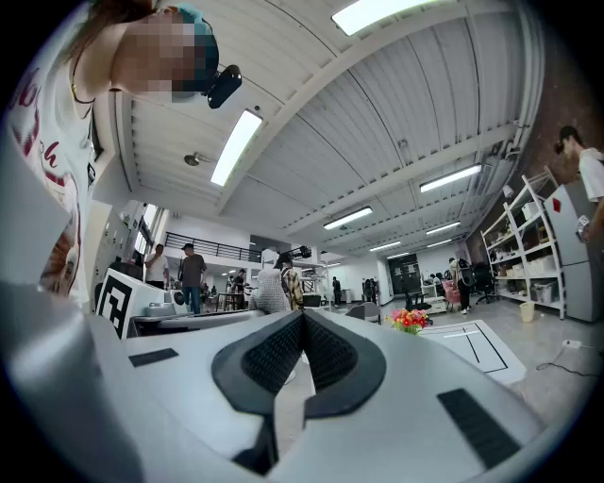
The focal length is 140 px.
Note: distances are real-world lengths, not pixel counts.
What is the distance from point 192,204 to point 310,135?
2.81m

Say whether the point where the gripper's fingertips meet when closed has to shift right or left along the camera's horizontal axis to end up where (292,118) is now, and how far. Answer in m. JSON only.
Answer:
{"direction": "left", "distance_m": 0.137}

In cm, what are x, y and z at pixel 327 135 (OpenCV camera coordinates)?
(31.9, -139.9, 163.8)

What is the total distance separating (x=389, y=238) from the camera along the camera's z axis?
216.00 inches

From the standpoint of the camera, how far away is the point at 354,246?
527.7cm

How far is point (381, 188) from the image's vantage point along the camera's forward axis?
2.40 m

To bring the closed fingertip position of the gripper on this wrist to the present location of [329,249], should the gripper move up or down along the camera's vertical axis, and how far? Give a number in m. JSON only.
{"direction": "down", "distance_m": 0.304}

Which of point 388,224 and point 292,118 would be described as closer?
point 292,118

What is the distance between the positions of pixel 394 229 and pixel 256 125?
5299mm

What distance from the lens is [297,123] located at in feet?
4.81

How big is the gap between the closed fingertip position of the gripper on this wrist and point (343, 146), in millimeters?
2276

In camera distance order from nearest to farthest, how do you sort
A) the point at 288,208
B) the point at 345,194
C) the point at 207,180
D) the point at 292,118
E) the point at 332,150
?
the point at 292,118, the point at 332,150, the point at 207,180, the point at 345,194, the point at 288,208

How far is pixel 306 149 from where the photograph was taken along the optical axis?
6.086 feet

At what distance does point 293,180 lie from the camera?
2.46 metres

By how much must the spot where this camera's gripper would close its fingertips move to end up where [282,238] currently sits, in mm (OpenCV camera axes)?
(-697, -112, 4530)

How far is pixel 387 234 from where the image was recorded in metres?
5.09

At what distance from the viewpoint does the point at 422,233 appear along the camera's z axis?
4.78 metres

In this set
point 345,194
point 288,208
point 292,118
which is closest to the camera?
point 292,118

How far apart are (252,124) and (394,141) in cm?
192.9

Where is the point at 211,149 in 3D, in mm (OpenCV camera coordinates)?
(-1337, -1314, 1646)

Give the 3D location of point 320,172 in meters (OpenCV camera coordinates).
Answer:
(0.278, -1.159, 2.284)

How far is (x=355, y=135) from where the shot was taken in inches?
63.72

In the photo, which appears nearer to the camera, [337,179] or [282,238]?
[337,179]

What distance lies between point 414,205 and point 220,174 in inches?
173.96

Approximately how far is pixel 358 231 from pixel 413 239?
8.853ft

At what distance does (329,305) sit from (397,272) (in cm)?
345.1

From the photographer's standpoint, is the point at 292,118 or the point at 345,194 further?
the point at 345,194
